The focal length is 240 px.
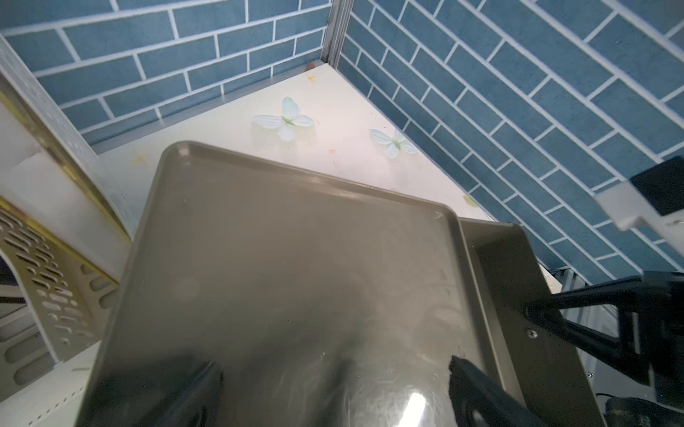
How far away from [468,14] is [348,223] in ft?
1.56

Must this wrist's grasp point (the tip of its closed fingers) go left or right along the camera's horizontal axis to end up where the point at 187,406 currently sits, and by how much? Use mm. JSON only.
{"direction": "left", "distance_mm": 41}

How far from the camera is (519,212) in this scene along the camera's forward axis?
52.3 centimetres

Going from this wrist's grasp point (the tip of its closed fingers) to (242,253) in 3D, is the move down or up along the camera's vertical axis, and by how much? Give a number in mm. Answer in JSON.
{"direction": "up", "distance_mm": 38}

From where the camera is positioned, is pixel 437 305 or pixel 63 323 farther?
pixel 63 323

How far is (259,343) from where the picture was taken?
0.386 ft

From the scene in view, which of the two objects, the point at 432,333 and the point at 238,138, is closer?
the point at 432,333

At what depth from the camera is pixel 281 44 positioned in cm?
49.1

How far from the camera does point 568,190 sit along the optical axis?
0.44 metres

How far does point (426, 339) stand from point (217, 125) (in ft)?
1.42

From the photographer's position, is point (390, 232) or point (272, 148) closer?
point (390, 232)

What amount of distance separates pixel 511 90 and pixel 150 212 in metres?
0.55

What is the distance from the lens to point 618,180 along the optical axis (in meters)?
0.39

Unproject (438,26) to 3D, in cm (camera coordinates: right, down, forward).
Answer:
(19.3, -35.2, 44.4)

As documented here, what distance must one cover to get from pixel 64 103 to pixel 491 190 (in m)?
0.73

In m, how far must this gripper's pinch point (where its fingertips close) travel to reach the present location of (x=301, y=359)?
0.03

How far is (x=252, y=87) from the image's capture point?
0.49 meters

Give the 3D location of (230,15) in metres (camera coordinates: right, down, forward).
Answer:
(-0.166, -0.319, 0.381)

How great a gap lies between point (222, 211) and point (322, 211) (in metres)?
0.06

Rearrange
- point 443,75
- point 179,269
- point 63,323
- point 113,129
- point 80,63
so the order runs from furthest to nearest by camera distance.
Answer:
point 443,75
point 113,129
point 80,63
point 63,323
point 179,269

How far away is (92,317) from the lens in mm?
264

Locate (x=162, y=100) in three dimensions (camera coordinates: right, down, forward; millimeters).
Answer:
(-281, -198, 393)

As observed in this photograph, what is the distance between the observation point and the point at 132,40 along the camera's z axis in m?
0.31

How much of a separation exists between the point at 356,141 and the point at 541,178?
1.199 ft

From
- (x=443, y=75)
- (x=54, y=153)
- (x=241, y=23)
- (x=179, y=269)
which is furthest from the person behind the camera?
(x=443, y=75)

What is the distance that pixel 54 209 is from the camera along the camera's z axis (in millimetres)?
161

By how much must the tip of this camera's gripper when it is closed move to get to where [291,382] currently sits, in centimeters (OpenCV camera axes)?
(-2.1, 2.1, 2.3)
